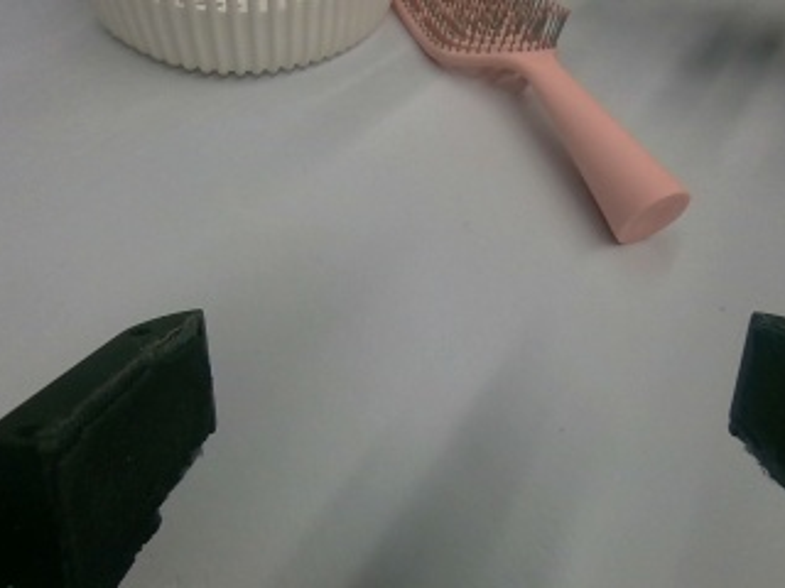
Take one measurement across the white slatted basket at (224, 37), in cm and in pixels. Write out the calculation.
Physical size ≈ 10.8 cm
Edge pixels: (118, 37), (364, 37)
Apparent size = 364 - 118 = 246 px
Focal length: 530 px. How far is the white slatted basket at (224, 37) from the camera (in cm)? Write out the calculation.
Distance from the camera = focal length · physical size / apparent size = 530 · 10.8 / 246 = 23.3 cm
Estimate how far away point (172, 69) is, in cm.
23.5
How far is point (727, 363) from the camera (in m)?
0.193
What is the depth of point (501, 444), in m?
0.162
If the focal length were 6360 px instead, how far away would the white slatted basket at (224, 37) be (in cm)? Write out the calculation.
Distance from the camera = focal length · physical size / apparent size = 6360 · 10.8 / 246 = 279.2 cm
